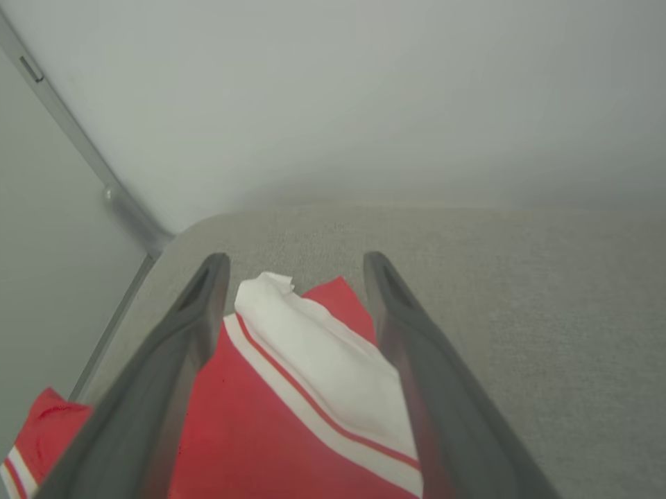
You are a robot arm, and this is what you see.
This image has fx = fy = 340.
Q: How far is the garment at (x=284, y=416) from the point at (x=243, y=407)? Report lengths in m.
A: 0.022 m
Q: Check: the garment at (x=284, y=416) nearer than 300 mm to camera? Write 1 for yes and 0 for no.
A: 1
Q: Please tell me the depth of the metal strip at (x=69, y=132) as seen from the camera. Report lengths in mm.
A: 487 mm
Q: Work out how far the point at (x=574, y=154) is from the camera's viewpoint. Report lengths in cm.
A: 45.5 cm
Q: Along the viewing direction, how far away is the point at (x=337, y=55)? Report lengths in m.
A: 0.393 m
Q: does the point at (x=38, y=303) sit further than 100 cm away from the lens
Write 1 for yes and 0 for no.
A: 0
